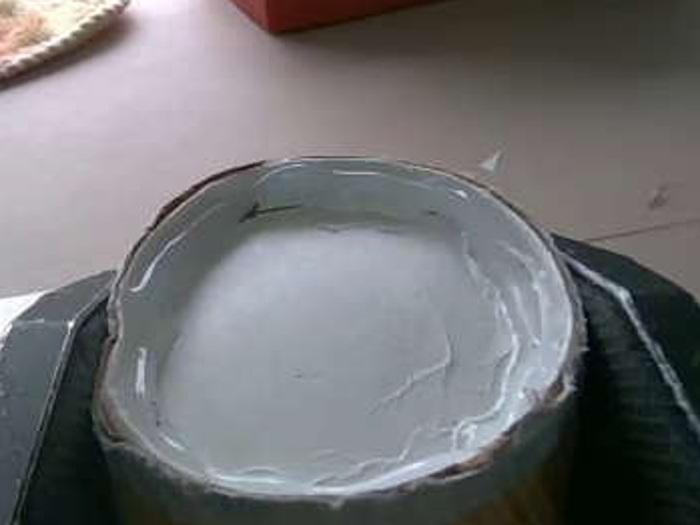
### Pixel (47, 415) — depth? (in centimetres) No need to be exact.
Looks like 7cm.

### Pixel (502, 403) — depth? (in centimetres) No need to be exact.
Looks like 7cm.

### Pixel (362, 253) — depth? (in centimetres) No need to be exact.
Looks like 9cm.

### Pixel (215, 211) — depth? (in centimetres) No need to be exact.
Looks like 9cm.

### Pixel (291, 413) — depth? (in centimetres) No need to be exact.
Looks like 7cm.

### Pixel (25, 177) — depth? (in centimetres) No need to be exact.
Looks like 29cm.

